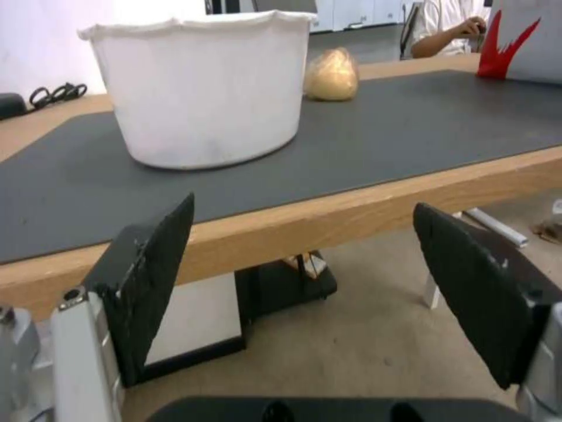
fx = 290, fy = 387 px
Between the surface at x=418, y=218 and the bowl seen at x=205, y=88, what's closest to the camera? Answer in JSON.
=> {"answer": "surface at x=418, y=218"}
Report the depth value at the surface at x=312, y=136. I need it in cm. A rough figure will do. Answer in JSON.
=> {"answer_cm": 35}
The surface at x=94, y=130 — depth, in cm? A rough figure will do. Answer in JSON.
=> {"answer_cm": 42}
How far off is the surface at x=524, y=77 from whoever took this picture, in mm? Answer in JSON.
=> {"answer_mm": 500}
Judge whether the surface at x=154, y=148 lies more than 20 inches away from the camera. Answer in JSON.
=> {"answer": false}
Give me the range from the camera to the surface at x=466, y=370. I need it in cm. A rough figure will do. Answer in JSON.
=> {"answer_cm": 103}
